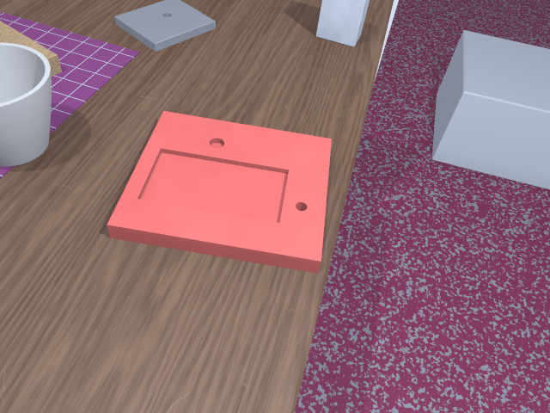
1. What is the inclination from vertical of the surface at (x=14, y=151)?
16°.
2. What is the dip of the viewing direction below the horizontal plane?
48°.
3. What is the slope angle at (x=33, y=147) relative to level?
74°.
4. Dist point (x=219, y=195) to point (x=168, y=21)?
240 mm.
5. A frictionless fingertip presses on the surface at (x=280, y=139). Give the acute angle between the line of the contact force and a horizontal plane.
90°.
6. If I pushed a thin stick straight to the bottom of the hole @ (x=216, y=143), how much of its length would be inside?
4 mm.
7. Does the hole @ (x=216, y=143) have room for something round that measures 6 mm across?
Yes.
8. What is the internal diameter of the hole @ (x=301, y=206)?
8 mm.
